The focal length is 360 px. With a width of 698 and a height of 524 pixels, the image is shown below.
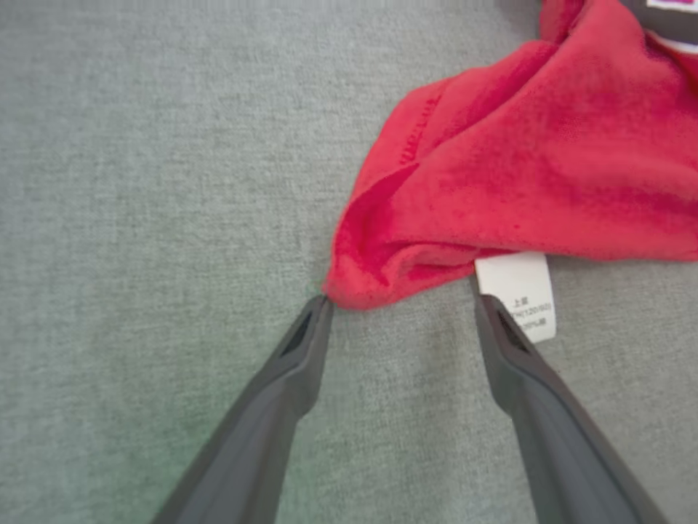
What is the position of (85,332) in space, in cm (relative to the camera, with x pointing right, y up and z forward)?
(-6.6, -1.8, 9.7)

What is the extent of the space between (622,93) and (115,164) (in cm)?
16.1

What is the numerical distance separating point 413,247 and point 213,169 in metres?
0.064

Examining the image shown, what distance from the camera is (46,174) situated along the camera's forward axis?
0.105 meters

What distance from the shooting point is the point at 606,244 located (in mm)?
114

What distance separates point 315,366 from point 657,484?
127 millimetres

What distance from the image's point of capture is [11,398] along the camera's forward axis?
9.0 centimetres

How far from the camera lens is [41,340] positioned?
95mm

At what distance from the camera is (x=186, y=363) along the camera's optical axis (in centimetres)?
9.9

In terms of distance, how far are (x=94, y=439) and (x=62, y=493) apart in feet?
0.040

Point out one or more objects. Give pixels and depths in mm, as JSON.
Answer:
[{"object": "white care label", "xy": [519, 291], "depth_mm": 110}]

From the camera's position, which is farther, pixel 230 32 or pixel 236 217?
pixel 230 32

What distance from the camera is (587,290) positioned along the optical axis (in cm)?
12.1

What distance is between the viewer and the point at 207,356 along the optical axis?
0.100 m

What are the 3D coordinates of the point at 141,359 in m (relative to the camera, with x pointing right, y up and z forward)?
(-0.052, -0.025, 0.097)

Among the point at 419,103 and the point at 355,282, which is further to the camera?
the point at 419,103

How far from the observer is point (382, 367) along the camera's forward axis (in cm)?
10.5

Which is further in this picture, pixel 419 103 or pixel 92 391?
pixel 419 103
